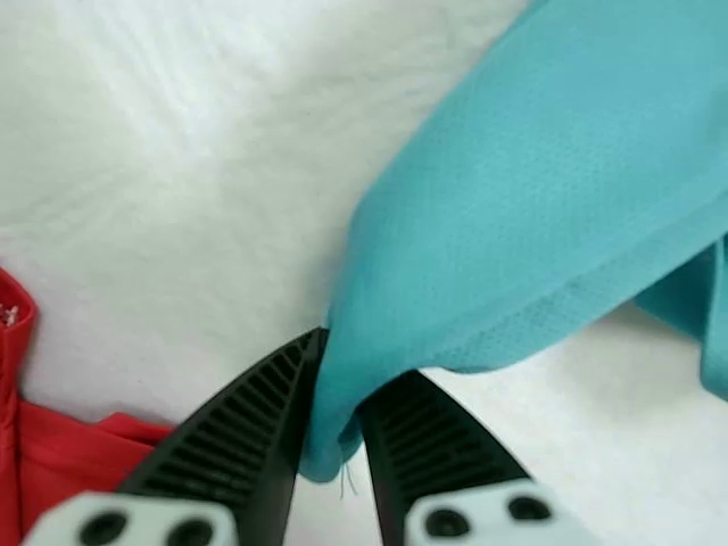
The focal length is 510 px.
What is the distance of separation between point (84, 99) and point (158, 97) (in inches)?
0.87

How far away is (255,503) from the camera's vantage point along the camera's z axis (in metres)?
0.08

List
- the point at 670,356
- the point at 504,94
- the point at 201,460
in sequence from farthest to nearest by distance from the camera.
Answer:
the point at 670,356, the point at 504,94, the point at 201,460

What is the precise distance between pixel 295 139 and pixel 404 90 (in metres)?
0.03

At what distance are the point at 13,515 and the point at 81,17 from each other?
15.3 centimetres

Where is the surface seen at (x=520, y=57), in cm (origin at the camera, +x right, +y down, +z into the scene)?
(3.8, -5.2, 12.4)

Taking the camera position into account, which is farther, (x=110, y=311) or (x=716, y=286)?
(x=110, y=311)

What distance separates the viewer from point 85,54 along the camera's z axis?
0.471 feet

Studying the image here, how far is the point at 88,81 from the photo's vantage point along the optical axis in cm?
14.6

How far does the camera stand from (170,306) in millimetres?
166

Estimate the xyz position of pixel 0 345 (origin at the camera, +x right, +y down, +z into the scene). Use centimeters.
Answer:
(-11.2, 2.2, 15.9)

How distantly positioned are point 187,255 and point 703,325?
0.15 meters

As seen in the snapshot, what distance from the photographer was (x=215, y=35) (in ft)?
0.46

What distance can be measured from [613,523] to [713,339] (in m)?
0.08

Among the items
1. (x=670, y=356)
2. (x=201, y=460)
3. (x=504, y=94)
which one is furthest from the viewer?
(x=670, y=356)

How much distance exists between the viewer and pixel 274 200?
15.2 centimetres

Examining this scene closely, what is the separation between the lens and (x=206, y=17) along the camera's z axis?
5.43 inches

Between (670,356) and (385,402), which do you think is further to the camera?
(670,356)

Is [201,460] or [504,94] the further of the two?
[504,94]

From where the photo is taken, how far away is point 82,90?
14.7cm

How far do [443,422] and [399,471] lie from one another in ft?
0.05

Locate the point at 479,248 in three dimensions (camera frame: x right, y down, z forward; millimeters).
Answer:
(27, -6, 122)

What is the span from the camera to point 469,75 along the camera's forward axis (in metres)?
0.13
